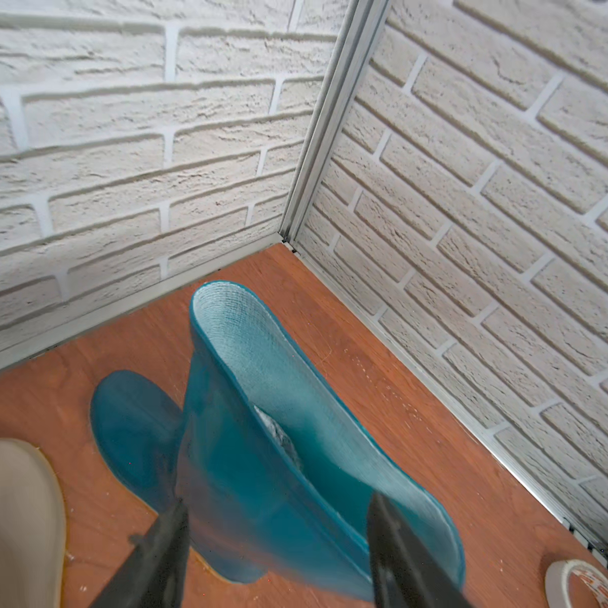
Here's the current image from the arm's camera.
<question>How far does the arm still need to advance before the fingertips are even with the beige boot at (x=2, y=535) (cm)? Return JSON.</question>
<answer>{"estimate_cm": 12.4}</answer>
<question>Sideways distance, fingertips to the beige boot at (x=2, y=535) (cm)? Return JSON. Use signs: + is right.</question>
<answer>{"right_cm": -24.6}</answer>
